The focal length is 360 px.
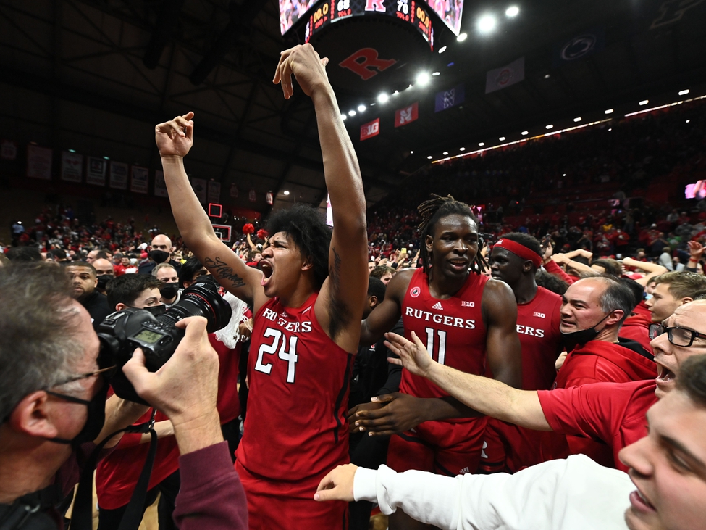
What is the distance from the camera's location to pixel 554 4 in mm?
11040

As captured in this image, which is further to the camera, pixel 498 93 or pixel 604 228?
pixel 498 93

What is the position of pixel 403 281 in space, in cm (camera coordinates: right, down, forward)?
(34, 11, 246)

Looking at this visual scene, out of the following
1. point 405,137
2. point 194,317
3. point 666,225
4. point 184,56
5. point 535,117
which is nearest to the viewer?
point 194,317

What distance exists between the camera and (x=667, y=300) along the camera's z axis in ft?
8.97

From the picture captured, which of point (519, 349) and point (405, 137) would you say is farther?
point (405, 137)

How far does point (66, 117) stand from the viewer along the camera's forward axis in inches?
611

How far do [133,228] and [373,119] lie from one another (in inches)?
560

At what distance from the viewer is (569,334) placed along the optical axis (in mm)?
2250

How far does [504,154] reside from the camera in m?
22.9

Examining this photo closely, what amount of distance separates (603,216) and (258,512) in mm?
17431

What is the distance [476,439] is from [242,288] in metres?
1.64

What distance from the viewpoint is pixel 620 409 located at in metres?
1.47

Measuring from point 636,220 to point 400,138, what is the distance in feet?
43.9

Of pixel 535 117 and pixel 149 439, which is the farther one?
pixel 535 117

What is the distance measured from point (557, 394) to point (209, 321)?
154 cm

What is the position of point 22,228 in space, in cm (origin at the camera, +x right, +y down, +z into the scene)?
(-1443, -158, 1510)

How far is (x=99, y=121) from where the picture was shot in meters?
16.1

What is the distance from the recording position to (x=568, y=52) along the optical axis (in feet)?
37.7

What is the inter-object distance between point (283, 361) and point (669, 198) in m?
18.8

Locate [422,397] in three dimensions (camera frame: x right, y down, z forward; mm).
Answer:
(387, 746, 2019)

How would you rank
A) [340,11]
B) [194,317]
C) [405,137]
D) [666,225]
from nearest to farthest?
1. [194,317]
2. [340,11]
3. [666,225]
4. [405,137]

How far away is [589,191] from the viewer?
17.4 meters
